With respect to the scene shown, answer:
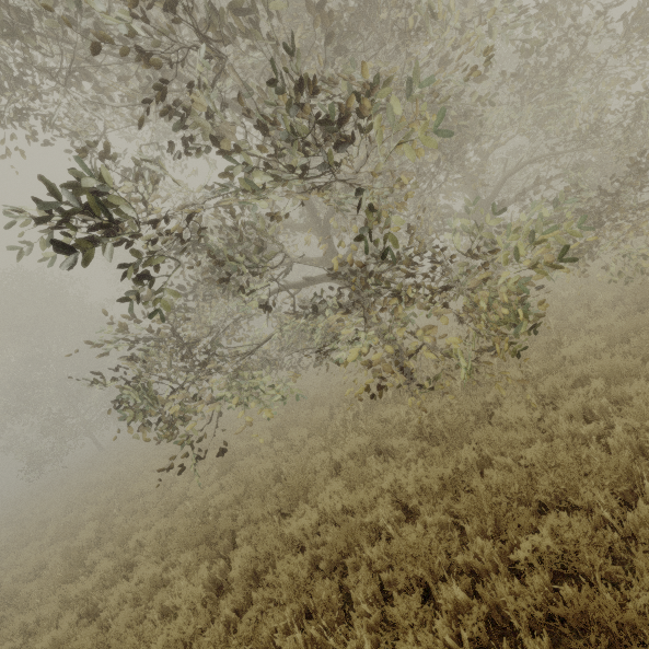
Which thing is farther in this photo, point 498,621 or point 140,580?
point 140,580

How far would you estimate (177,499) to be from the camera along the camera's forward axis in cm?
1055

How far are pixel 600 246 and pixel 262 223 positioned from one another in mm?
8266

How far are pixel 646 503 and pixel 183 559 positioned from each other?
7.77 metres

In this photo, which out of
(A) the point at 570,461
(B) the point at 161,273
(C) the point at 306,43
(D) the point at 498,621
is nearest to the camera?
(D) the point at 498,621

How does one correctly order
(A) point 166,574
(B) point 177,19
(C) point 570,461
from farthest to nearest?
1. (A) point 166,574
2. (C) point 570,461
3. (B) point 177,19

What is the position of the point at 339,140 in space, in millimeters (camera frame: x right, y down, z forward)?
(149, -1861, 3587)

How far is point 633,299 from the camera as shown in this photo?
8685 mm

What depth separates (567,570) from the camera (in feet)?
12.1

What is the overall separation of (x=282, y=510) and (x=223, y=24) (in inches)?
306

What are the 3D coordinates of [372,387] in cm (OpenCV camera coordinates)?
(146, 196, 1076)

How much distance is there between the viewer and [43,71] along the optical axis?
4615 mm

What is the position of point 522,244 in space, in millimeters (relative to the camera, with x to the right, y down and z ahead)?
(2347, -945, 4247)

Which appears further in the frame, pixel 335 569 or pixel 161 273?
pixel 161 273

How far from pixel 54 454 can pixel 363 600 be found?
30018mm

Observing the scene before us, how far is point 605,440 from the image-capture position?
5.36m

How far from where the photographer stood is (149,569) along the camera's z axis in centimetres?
690

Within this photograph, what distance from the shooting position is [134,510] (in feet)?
37.8

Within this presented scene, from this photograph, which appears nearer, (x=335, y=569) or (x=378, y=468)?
(x=335, y=569)

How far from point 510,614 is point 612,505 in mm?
1681

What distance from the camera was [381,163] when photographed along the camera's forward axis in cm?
368

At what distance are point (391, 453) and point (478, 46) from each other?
26.6ft
